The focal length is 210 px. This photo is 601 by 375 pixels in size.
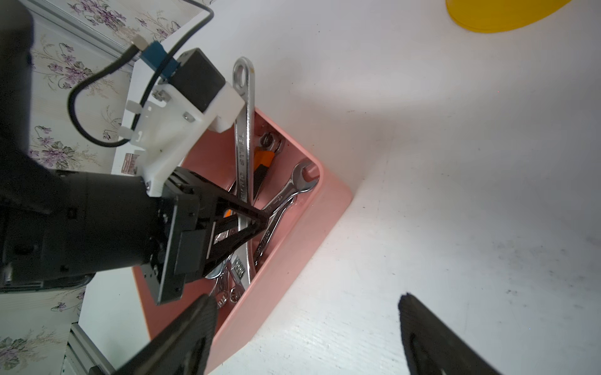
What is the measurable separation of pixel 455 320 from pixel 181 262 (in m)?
0.199

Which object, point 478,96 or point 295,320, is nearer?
point 478,96

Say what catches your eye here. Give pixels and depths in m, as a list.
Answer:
- pink box [292,260]: 0.188 m
- table [422,195]: 0.178 m
- smaller tools [285,198]: 0.243 m
- long wrench [244,137]: 0.187 m

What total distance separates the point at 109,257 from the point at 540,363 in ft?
0.904

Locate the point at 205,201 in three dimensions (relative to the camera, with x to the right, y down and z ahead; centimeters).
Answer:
(-6.7, 0.9, 14.8)

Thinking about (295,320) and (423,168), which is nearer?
(423,168)

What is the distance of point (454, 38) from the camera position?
0.610 ft

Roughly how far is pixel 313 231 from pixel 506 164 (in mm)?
151

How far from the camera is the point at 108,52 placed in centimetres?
64.0

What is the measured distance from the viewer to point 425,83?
0.192 m

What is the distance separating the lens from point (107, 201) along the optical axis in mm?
127

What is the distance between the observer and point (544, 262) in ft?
0.447

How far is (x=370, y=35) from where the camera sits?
0.758 ft

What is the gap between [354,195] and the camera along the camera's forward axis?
20.9 centimetres

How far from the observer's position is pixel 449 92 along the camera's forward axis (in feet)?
0.592

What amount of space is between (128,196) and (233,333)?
0.445 feet

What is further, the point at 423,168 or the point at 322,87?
the point at 322,87

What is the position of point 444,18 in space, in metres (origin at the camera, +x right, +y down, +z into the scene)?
(0.134, -0.145, 0.194)
